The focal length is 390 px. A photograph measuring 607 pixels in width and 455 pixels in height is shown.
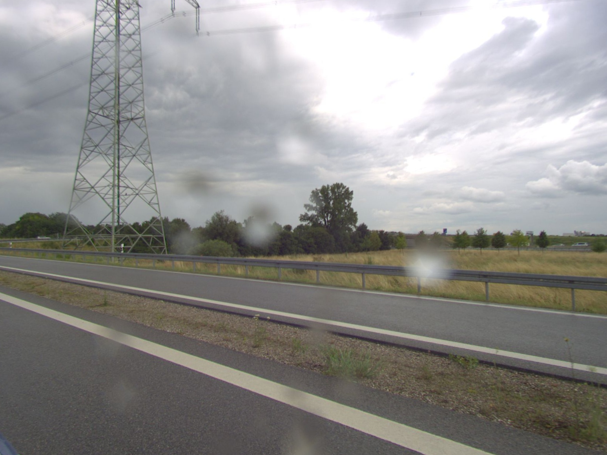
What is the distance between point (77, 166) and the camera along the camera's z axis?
5407 centimetres

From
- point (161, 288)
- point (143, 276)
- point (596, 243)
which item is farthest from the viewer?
point (596, 243)

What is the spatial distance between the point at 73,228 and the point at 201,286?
48.4 metres

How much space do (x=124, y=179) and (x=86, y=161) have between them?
634 cm

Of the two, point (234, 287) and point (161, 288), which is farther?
point (234, 287)

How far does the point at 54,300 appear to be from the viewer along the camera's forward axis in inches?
378

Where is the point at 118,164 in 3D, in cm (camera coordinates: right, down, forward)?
(-2913, -953, 6071)

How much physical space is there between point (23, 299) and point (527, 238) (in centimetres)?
8462

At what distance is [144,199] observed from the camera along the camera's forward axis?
55810 millimetres

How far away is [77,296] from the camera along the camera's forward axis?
411 inches

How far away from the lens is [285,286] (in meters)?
13.6

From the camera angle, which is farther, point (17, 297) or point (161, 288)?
point (161, 288)

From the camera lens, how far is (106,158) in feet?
172

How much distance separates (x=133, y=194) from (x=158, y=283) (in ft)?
146

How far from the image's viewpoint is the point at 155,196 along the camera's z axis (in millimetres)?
57941

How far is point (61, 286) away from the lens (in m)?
12.4

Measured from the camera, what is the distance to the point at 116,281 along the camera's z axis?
46.7 ft

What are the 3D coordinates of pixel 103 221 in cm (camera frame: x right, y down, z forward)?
(-2628, -80, 5050)

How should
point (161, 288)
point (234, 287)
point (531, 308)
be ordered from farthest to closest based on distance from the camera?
point (234, 287)
point (161, 288)
point (531, 308)

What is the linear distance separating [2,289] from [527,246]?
8381 cm

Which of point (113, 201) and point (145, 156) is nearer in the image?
point (113, 201)

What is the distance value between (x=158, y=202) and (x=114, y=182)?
814 centimetres

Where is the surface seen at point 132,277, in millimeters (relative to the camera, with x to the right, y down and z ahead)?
(-7080, 2024, 15946)
